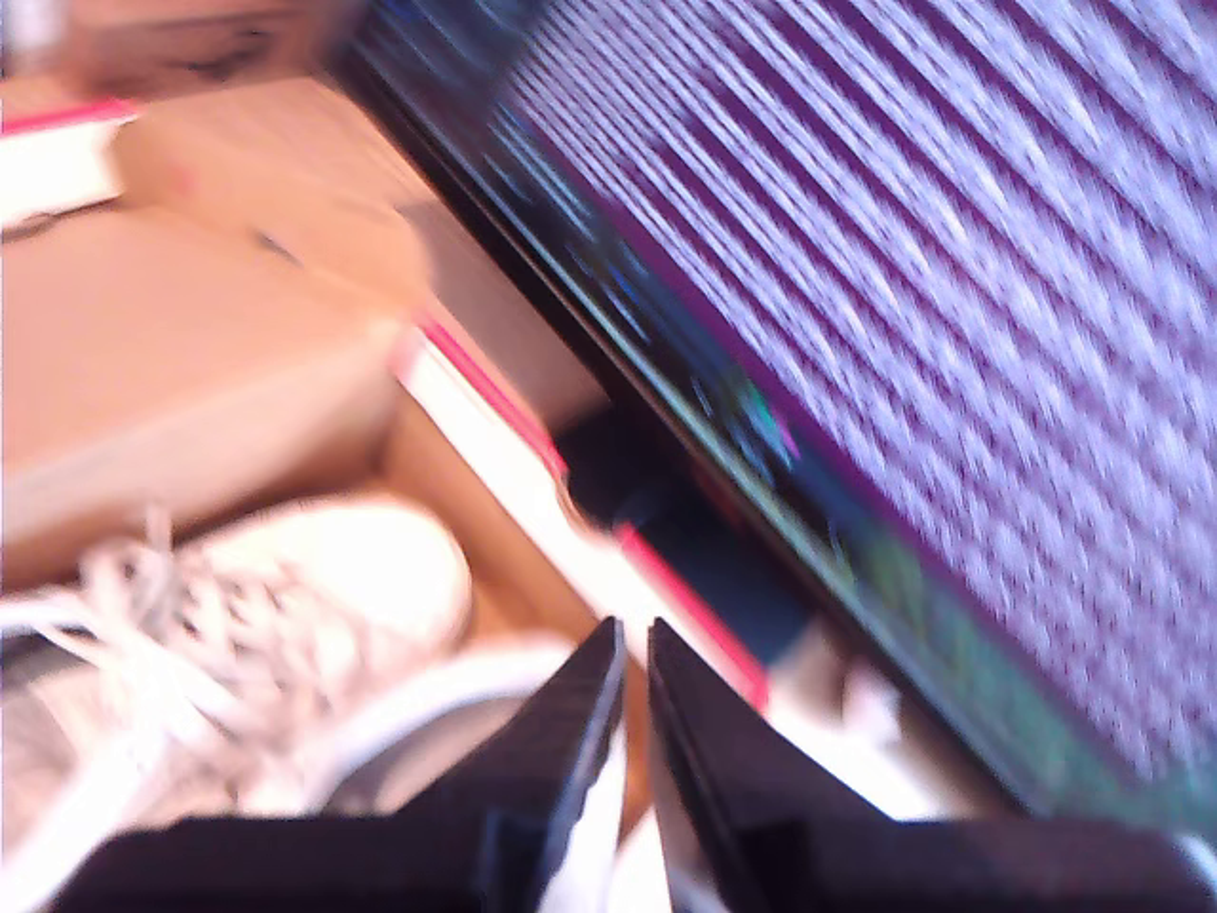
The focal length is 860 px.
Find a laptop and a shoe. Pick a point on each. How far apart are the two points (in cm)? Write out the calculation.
Laptop: pixel (885, 248), depth ~ 28.8 cm
Shoe: pixel (187, 664), depth ~ 25.9 cm
Difference in the image plane ~ 25.3 cm
Depth difference = 28.8 - 25.9 = 2.9 cm
Total distance = sqrt(difference in the image plane**2 + depth difference**2) = sqrt(25.3**2 + 2.9**2) = 25.5 cm
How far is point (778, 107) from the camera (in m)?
0.294
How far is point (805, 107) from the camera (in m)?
0.289
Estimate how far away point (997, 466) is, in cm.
29.1
